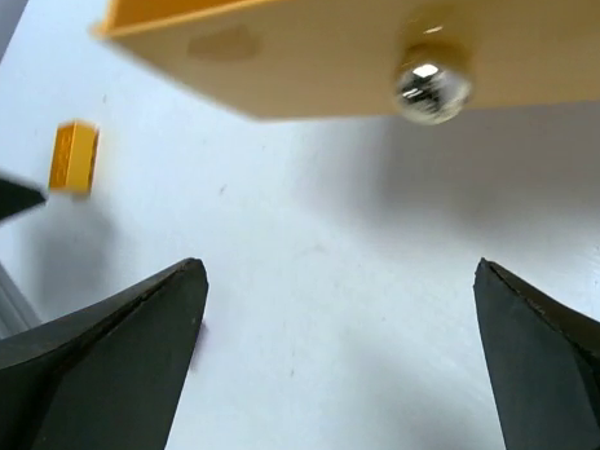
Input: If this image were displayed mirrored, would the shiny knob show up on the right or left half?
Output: Left
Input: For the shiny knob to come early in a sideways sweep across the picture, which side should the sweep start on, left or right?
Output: Right
